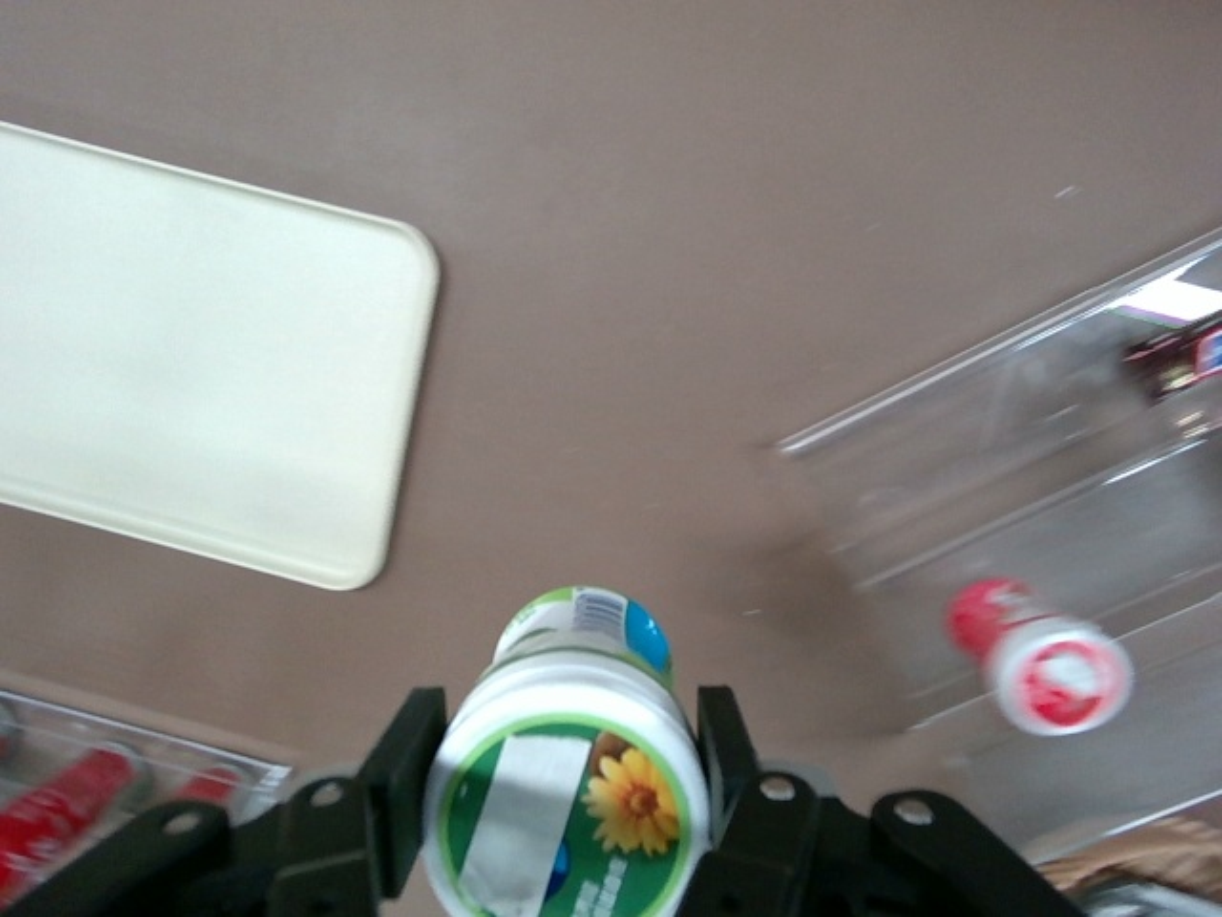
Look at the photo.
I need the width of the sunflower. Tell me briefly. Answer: The sunflower is roughly 1.5 centimetres across.
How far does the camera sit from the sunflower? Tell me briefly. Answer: The camera is separated from the sunflower by 13.4 centimetres.
